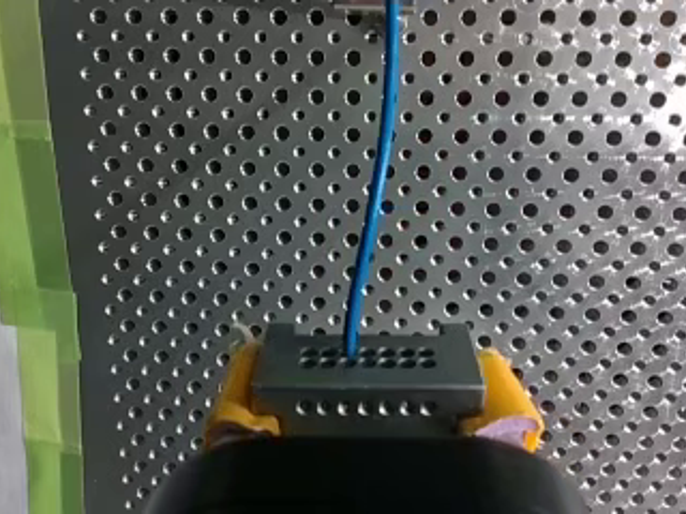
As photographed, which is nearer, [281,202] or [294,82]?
[294,82]

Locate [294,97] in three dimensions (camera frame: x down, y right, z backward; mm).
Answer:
(-88, -27, -360)

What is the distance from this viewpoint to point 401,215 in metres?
0.369

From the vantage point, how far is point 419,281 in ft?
1.242

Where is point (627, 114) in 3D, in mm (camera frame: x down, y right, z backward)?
(-75, 150, -342)

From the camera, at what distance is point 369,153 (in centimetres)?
36.6

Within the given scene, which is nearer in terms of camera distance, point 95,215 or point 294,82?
point 294,82

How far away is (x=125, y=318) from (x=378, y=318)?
0.158 metres

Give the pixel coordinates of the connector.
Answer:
[369,365]

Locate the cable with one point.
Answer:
[369,228]

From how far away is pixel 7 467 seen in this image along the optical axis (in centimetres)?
44.7

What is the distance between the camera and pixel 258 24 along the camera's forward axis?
1.156 ft

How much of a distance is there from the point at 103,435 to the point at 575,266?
0.319 meters

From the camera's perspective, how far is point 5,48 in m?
0.371

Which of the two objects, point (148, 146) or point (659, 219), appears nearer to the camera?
point (659, 219)

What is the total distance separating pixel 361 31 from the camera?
347 mm

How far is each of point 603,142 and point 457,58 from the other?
90mm

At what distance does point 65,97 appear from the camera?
37.5cm
